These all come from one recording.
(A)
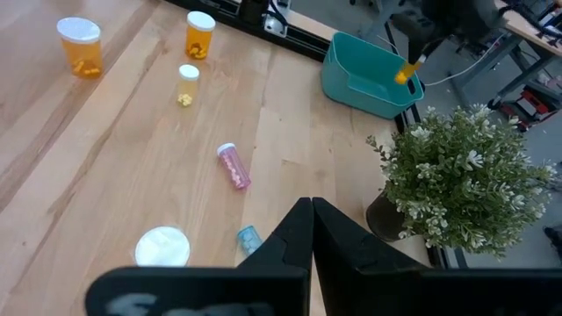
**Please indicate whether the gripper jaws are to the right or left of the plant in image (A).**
left

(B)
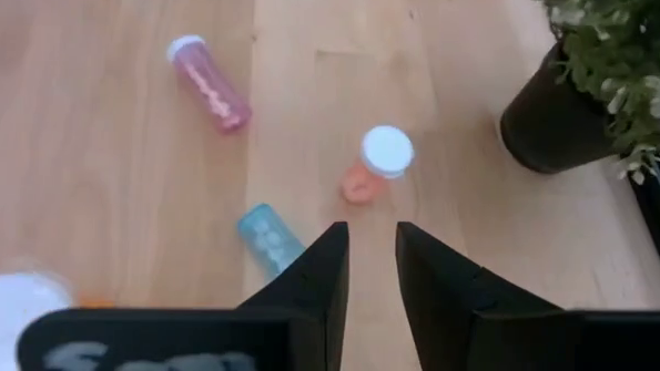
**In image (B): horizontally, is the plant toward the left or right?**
right

